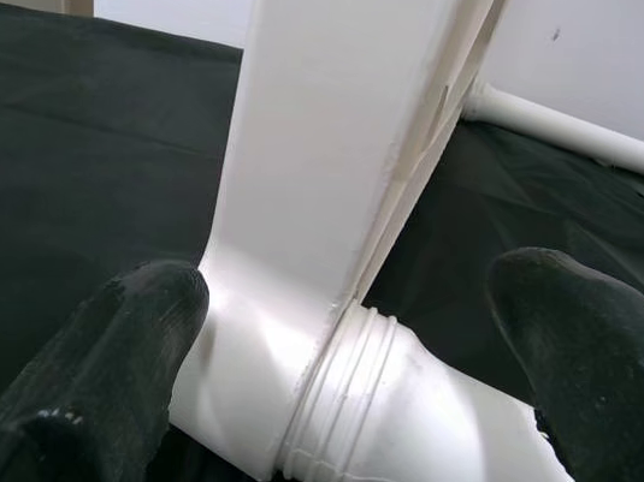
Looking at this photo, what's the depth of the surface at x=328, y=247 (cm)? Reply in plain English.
Looks like 10.2 cm.
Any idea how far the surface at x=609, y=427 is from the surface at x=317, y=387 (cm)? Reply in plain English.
Somewhere around 5.9 cm.
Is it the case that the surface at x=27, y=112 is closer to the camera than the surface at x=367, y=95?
no
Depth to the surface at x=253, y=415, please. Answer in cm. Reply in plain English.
Its depth is about 11.0 cm.
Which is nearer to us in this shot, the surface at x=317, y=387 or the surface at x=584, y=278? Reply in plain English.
the surface at x=584, y=278
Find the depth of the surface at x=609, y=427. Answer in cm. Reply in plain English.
Looks like 6.7 cm.
